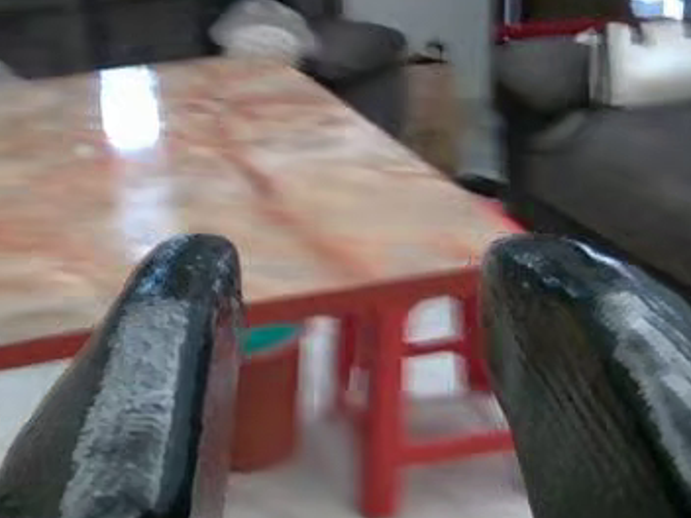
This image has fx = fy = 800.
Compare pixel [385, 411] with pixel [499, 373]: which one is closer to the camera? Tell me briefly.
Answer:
Going with pixel [499, 373].
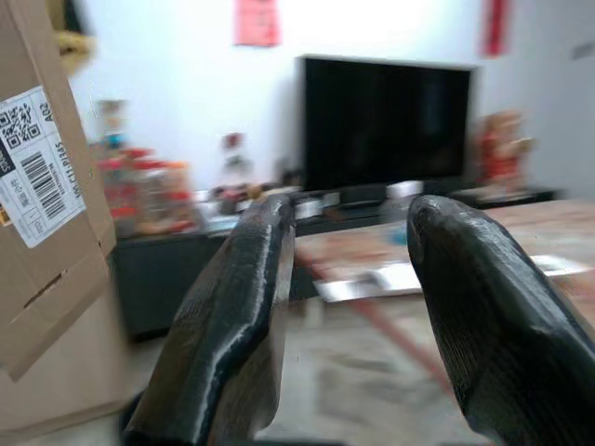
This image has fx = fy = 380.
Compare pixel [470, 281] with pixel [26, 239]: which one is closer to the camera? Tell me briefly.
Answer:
Going with pixel [470, 281].
